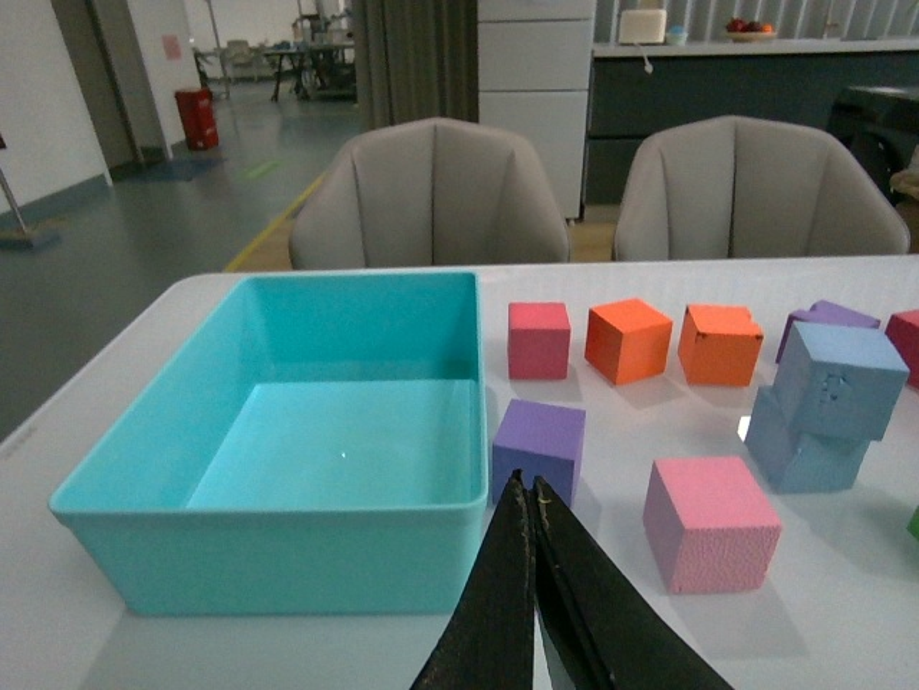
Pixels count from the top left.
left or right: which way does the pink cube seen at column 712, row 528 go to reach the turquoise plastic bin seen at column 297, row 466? Left.
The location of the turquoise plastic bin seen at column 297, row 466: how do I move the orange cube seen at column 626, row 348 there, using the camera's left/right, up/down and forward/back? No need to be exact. Left 0.29 m / down 0.10 m / back 0.07 m.
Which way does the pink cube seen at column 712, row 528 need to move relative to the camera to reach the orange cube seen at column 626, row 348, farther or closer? Farther.
